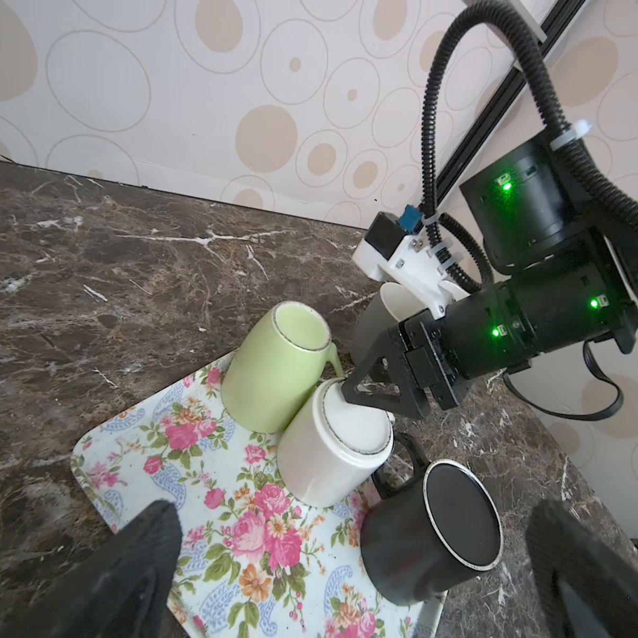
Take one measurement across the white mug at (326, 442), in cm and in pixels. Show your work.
Actual size ≈ 7.8 cm
Opposite edges: (293, 418), (369, 475)
Apparent size = √((369 - 293)² + (475 - 418)²) = 95 px
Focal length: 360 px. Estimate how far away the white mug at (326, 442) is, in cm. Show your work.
Distance from the camera = focal length × actual size / apparent size = 360 × 7.8 / 95 = 29.6 cm
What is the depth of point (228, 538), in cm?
27.5
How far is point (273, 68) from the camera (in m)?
0.511
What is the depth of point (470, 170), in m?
0.807
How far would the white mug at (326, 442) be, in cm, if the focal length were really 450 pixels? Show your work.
Distance from the camera = focal length × actual size / apparent size = 450 × 7.8 / 95 = 36.9 cm
